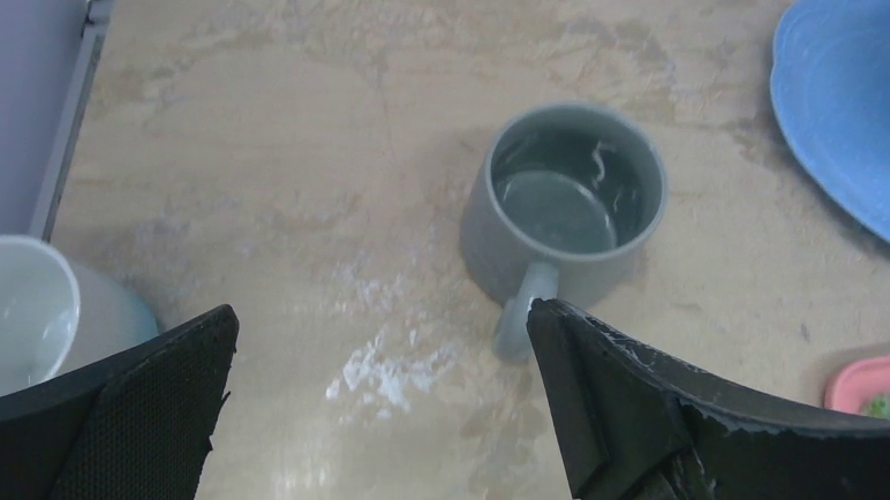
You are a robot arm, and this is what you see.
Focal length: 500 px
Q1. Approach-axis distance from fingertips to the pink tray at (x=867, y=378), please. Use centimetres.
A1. 4.4 centimetres

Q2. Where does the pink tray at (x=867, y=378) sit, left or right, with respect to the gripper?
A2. Right

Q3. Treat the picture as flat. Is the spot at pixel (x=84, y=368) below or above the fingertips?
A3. Below

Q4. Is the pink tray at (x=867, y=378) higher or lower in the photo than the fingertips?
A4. Lower

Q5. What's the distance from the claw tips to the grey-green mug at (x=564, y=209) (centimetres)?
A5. 20.3 centimetres

